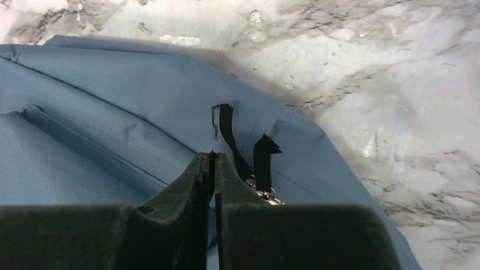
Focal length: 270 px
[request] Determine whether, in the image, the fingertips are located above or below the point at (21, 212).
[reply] Above.
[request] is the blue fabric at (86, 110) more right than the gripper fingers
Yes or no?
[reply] No.
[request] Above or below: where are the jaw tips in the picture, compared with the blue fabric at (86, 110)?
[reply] Below.
